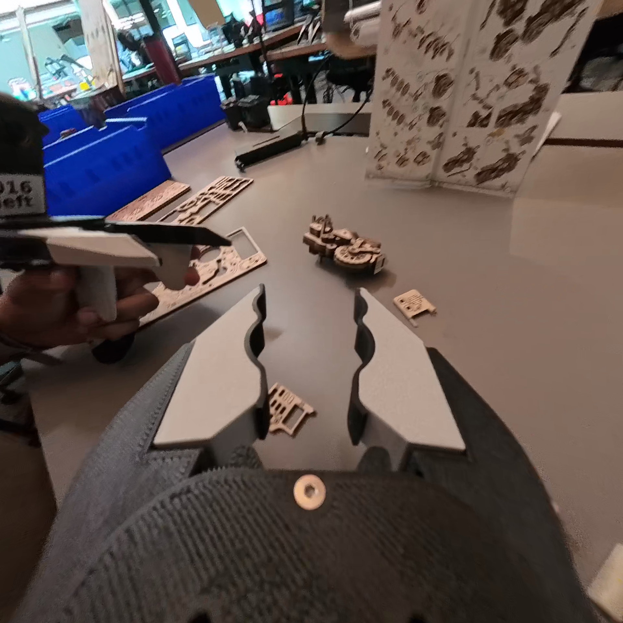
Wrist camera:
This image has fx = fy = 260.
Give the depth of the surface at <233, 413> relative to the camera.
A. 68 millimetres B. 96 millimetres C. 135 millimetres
A. 68 millimetres
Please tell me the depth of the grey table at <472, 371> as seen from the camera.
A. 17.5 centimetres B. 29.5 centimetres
A. 17.5 centimetres
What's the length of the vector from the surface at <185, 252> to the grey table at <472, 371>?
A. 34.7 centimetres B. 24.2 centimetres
B. 24.2 centimetres
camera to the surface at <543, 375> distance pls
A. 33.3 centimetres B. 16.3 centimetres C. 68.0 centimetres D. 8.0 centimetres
B. 16.3 centimetres
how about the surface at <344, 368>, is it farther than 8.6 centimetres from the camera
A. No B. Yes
B. Yes
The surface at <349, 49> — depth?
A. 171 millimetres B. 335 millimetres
B. 335 millimetres
